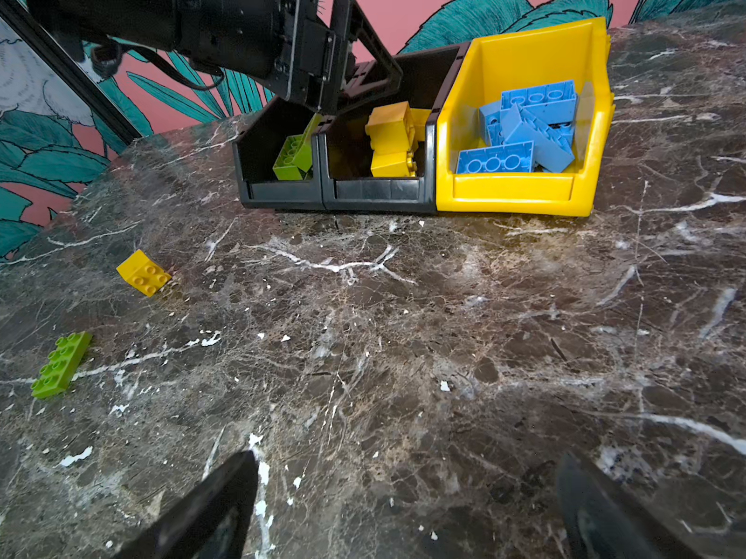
In the left-right direction, how far is the yellow bin @ (514, 61) from the fingers?
[A] 11.6 cm to the right
[B] 11.6 cm to the left
Answer: A
In the wrist camera, up or down from the end effector centerline, how far is the end black bin @ (284, 117)?
[A] 9.1 cm down
[B] 9.1 cm up
Answer: B
how far the yellow brick @ (141, 272) from gripper fingers
[A] 39.8 cm
[B] 18.7 cm
[C] 27.3 cm
[D] 12.9 cm
Answer: A
For the gripper to line up with the yellow bin @ (514, 61), what vertical move in the tool frame is needed?
[A] 13.8 cm up
[B] 13.8 cm down
Answer: A
How far would the fingers have to move in a straight line to touch the green brick @ (58, 371)?
[A] 42.6 cm
[B] 19.8 cm
Answer: A
The end black bin @ (284, 117) on the left side of the tool?
[A] Yes
[B] No
Answer: A
In the approach direction, what's the distance between the fingertips and the end black bin @ (284, 117)?
[A] 11.6 cm
[B] 39.0 cm
[C] 21.2 cm
[D] 71.7 cm
Answer: B
